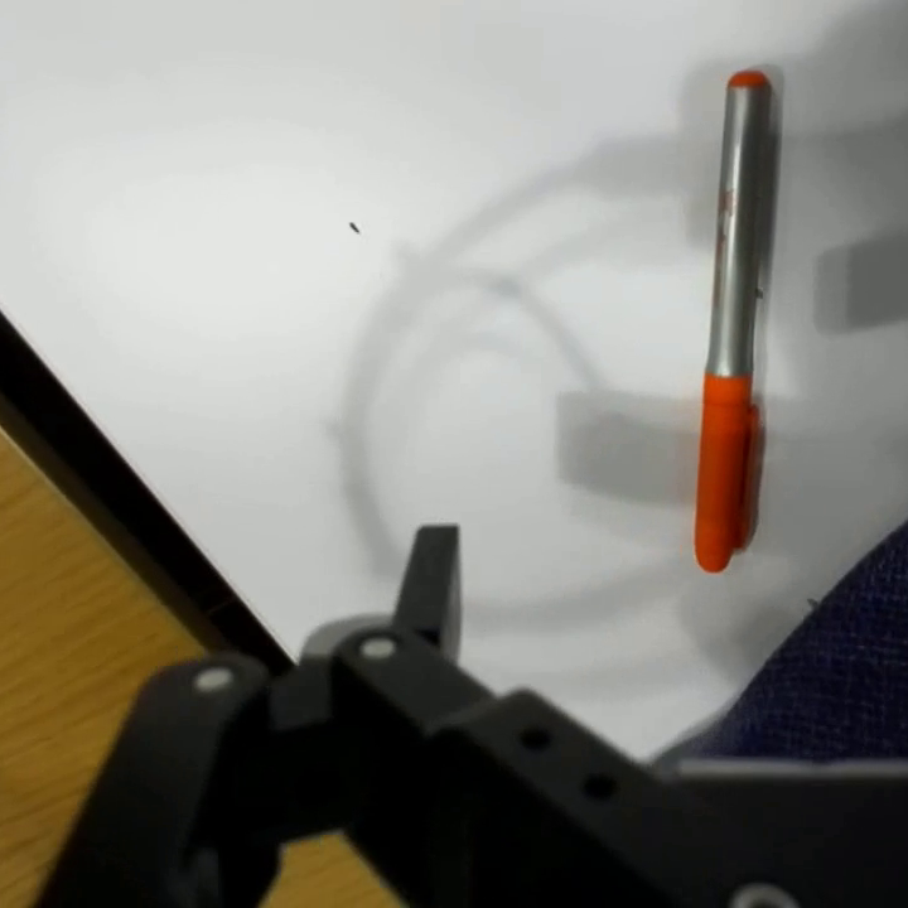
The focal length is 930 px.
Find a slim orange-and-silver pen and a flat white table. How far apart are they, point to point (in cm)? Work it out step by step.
Slim orange-and-silver pen: at (733, 290), depth ~ 24.1 cm
Flat white table: at (155, 252), depth ~ 27.3 cm
Difference across the image ~ 16.4 cm
Depth difference = 27.3 - 24.1 = 3.2 cm
Straight-line distance = sqrt(difference across the image**2 + depth difference**2) = sqrt(16.4**2 + 3.2**2) = 16.7 cm
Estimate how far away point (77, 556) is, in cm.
32.3
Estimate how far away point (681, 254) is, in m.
0.243
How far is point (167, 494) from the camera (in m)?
0.308
